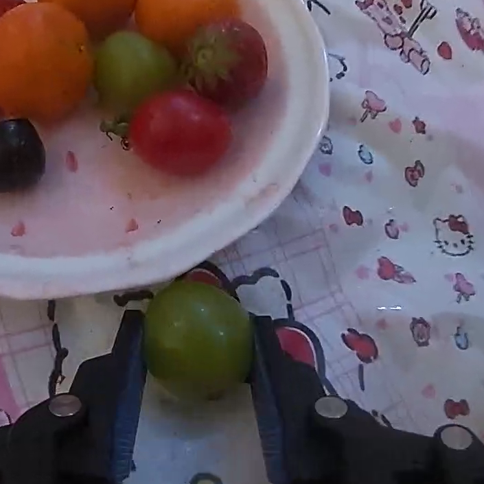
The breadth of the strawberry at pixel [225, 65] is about 30 millimetres.
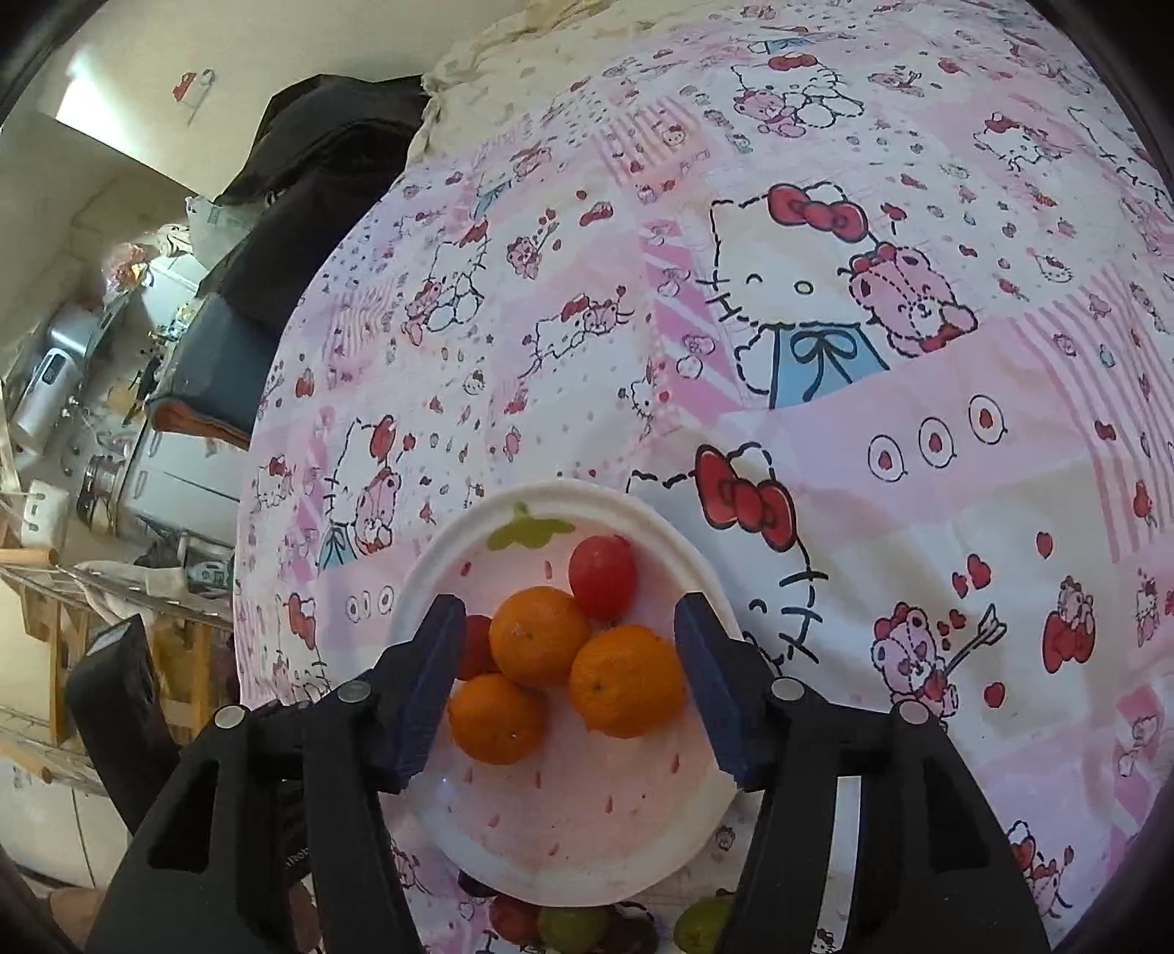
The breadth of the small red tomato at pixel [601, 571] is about 28 millimetres.
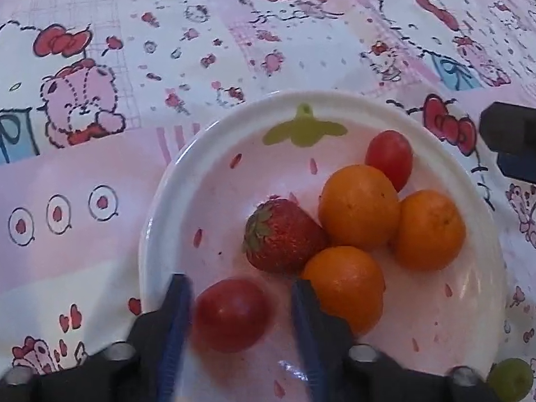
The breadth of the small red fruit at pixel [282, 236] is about 34 millimetres.
